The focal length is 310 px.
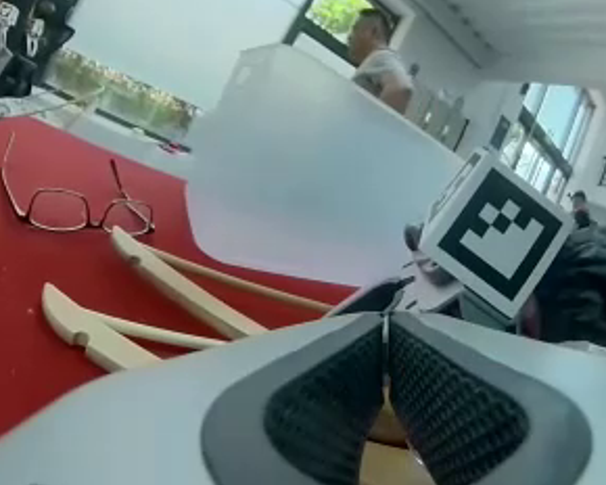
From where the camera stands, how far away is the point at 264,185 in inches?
13.22

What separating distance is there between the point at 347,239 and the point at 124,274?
9.85 inches

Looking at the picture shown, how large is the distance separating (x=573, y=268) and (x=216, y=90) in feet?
9.948

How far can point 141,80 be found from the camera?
2448 mm

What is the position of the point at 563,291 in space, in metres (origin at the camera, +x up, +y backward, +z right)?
(-0.043, -0.168, 0.165)

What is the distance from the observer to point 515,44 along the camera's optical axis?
7.994ft

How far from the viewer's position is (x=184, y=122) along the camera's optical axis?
2.748 metres

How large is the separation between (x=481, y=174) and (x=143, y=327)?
0.823 feet

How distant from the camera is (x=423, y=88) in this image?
8.024 ft

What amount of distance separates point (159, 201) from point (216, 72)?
2639mm

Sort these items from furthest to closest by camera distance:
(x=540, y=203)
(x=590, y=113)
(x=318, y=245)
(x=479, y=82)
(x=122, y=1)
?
(x=590, y=113), (x=479, y=82), (x=122, y=1), (x=318, y=245), (x=540, y=203)

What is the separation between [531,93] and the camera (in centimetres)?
353.6

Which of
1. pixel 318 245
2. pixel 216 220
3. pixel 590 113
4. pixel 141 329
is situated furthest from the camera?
pixel 590 113

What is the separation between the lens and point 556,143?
409.0cm

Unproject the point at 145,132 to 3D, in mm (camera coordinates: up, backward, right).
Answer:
(864, -2608, -1395)

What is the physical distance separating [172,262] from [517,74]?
3754 millimetres

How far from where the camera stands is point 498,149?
3.723 metres

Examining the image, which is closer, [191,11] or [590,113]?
[191,11]

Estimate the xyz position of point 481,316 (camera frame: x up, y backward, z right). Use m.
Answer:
(-0.044, -0.155, 0.092)

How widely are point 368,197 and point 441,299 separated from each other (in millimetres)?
237

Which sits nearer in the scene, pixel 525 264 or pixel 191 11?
pixel 525 264

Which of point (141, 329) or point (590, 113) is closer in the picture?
point (141, 329)

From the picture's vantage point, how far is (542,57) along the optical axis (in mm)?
2247
